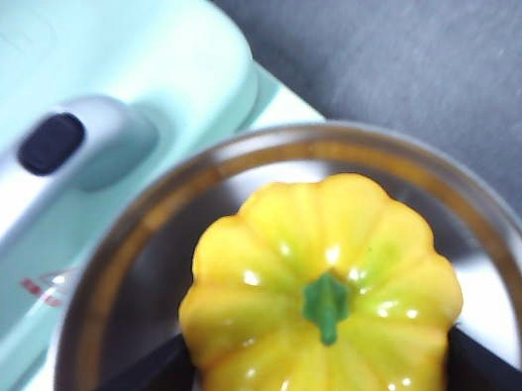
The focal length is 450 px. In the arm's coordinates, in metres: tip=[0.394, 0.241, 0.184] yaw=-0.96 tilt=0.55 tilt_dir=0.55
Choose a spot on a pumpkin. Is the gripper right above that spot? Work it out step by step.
Pumpkin: at (323, 317)
Spot straight below the gripper: (320, 343)
Offset right in the image ~ -0.001 m
Offset up in the image ~ 0.008 m
Image right, in the arm's axes = (cos(yaw), sin(yaw)) = (cos(-0.96), sin(-0.96)) = (0.574, -0.819)
Image up, in the arm's axes = (-sin(yaw), cos(yaw)) = (0.819, 0.574)
Move = offset right * image right + offset up * image up = -0.001 * (0.574, -0.819) + 0.008 * (0.819, 0.574) = (0.006, 0.005) m
Goal = tip + move = (0.394, 0.241) + (0.006, 0.005) = (0.400, 0.246) m
Distance to move = sqrt(0.006**2 + 0.005**2) = 0.008 m
Lined up (within 0.02 m)? 0.008 < 0.02, so yes
